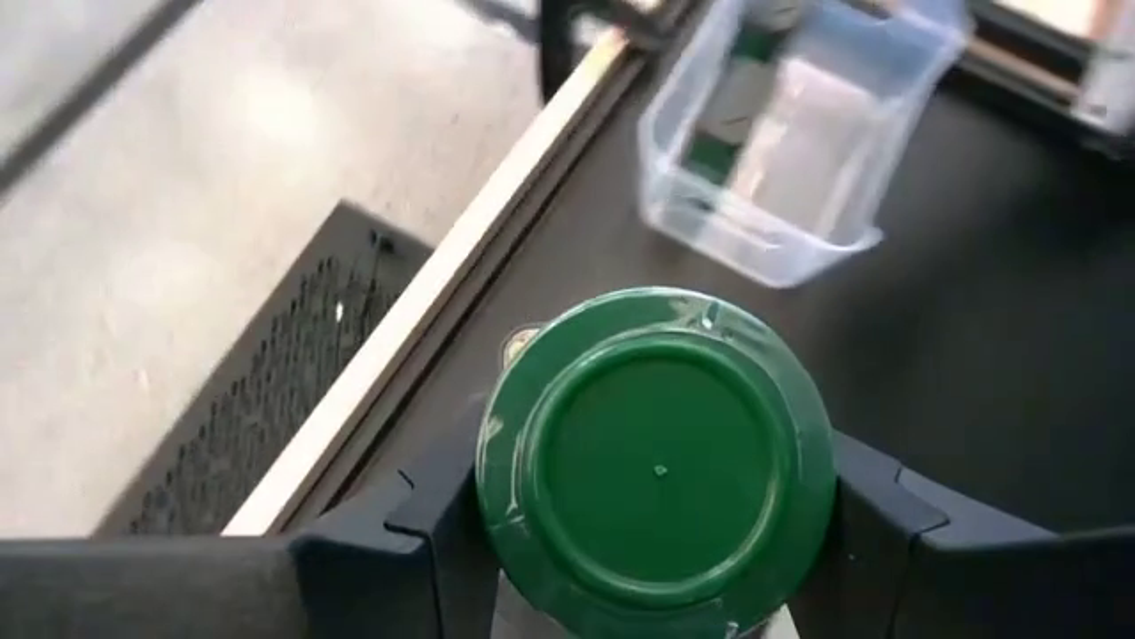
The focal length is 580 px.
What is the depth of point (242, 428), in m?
0.58
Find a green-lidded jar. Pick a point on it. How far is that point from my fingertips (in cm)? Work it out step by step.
Where the fingertips would meet: pixel (626, 426), depth ≈ 11.0 cm
Green-lidded jar: pixel (657, 469), depth ≈ 7.2 cm
Forward = object depth - fingertip depth = 7.2 - 11.0 = -3.8 cm
Right of the fingertips ≈ 0.0 cm
Down from the fingertips ≈ -0.1 cm
Distance = sqrt(forward^2 + right^2 + down^2) = sqrt((-3.8)^2 + 0.0^2 + (-0.1)^2) = 3.8 cm
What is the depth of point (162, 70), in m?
1.34
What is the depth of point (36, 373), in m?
1.15
